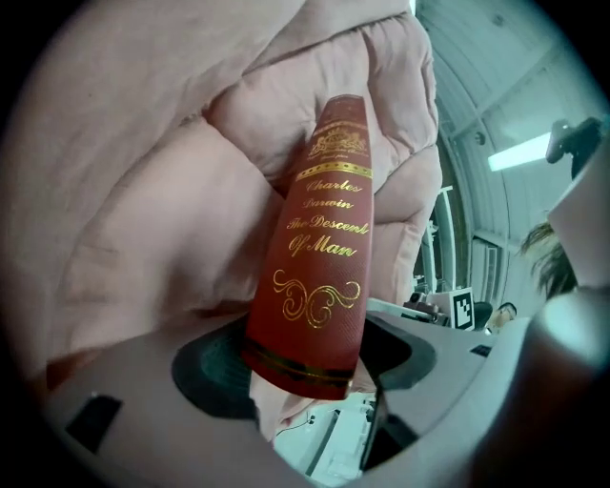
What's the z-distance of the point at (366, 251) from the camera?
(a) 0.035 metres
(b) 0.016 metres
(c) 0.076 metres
(c)
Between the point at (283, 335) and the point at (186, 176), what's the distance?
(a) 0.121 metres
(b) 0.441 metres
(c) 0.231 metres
(a)
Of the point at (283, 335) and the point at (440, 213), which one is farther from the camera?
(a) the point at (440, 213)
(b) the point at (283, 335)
(a)
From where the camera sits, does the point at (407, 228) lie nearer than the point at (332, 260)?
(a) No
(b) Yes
(a)
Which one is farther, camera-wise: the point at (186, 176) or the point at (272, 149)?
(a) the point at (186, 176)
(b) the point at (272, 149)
(b)
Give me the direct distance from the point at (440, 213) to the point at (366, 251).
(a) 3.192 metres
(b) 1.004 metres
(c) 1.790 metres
(a)
